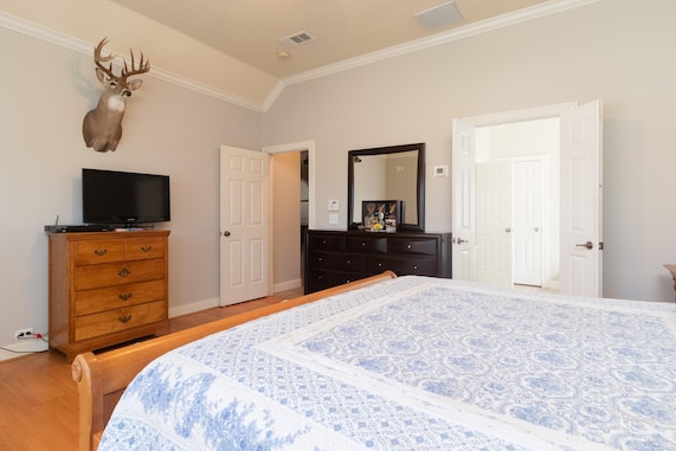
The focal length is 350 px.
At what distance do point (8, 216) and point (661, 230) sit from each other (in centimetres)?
519

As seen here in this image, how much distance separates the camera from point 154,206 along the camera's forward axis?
3.69 m

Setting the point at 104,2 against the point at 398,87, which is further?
the point at 398,87

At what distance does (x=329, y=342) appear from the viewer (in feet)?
3.41

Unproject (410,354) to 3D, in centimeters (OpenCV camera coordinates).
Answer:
(20, 36, 96)

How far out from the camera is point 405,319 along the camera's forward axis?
1.29 metres

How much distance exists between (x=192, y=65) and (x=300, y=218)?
273 centimetres

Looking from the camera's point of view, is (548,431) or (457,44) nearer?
(548,431)

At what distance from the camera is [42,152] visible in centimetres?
304

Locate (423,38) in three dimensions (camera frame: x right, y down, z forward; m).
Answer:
(0.91, -1.98, 3.64)

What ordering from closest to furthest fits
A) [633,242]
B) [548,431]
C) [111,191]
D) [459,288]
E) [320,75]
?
[548,431], [459,288], [633,242], [111,191], [320,75]

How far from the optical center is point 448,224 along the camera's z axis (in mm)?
3570

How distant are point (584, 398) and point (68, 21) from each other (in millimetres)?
4258

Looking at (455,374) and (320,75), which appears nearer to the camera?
(455,374)

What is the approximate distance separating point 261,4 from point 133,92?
5.54ft

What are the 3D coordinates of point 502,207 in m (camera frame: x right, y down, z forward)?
(2.50, -0.27, 5.20)

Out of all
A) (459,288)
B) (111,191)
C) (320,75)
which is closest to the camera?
(459,288)

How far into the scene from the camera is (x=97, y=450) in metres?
0.88

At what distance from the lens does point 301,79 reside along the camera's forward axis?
4638 millimetres

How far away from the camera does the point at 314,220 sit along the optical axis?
4.57 metres

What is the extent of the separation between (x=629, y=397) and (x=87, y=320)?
3443mm

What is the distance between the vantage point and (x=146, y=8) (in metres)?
3.16

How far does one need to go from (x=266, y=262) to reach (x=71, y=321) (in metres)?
2.48
